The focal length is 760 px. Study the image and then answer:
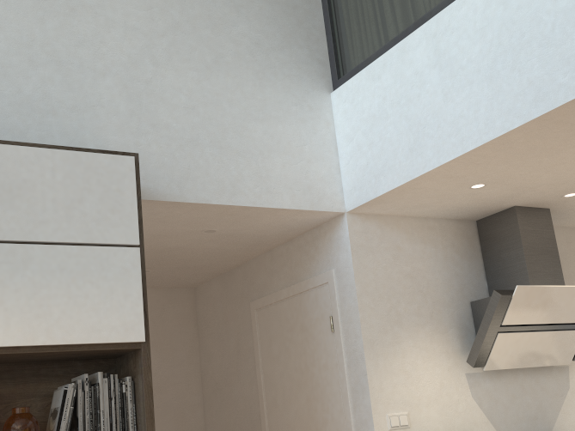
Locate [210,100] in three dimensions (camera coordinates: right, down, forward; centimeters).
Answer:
(-39, -59, 387)

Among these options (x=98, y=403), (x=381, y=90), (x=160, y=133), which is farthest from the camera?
(x=381, y=90)

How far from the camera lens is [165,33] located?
385 cm

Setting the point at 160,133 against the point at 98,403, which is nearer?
the point at 98,403

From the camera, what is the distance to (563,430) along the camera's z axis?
4.49m

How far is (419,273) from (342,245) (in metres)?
0.49

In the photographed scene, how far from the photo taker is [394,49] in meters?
3.84

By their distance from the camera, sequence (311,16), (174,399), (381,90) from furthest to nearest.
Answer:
(174,399), (311,16), (381,90)

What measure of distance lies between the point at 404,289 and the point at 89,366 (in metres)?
1.80

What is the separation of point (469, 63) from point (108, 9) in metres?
1.74

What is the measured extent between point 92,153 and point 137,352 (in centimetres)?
82

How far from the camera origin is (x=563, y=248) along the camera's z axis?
4.96m

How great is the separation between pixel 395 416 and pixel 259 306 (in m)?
1.29

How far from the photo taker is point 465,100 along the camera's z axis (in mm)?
3394

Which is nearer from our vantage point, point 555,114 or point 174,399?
point 555,114

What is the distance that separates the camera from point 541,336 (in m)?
4.32

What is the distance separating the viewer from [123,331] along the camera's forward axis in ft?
9.62

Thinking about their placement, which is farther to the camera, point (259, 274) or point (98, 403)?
point (259, 274)

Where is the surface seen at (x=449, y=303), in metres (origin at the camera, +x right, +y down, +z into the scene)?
(0.92, 0.50, 4.32)

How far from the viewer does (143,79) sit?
12.2ft

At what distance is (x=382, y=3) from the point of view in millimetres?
4023

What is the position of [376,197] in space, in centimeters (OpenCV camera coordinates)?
(45, -9, 390)

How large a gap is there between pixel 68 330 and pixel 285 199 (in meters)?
1.47
